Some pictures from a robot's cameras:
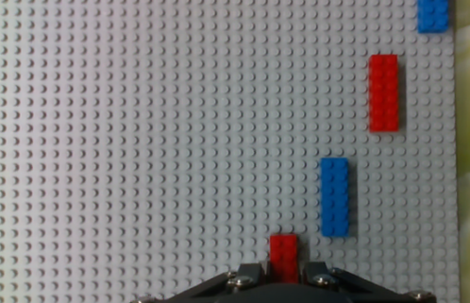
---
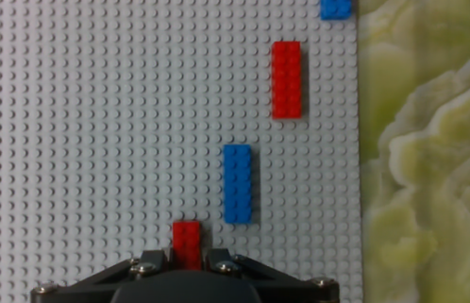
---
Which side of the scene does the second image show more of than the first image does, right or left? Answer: right
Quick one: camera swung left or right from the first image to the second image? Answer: right
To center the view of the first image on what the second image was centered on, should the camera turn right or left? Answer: right
